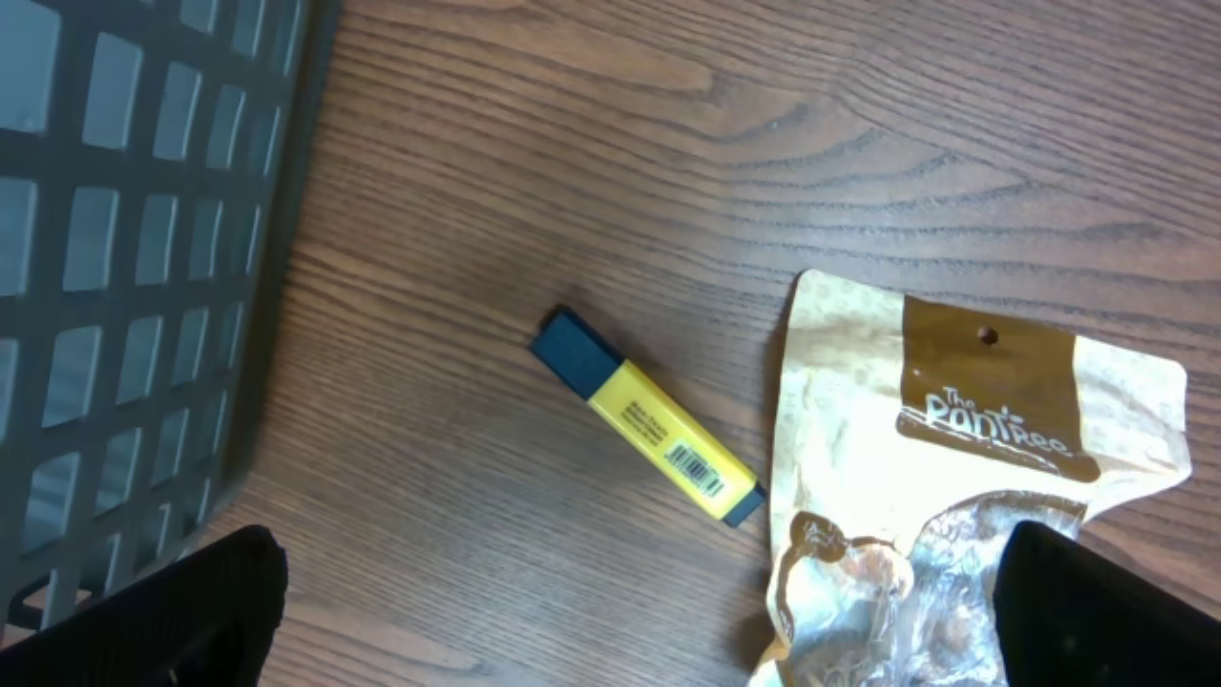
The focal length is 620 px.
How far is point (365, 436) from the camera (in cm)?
28.2
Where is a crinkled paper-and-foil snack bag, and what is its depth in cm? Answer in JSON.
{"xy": [973, 422], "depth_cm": 22.4}
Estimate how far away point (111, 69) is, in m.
0.140
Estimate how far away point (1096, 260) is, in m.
0.245
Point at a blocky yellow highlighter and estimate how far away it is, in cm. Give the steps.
Location: (582, 359)
Endpoints: (545, 324), (751, 512)
Apparent size = sqrt((751 - 545)^2 + (512 - 324)^2) = 279 px
Real size ≈ 11.5 cm
Distance = focal length * real size / apparent size = 620 * 11.5 / 279 = 25.6 cm
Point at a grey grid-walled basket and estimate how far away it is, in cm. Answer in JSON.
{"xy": [159, 88], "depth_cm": 15.6}
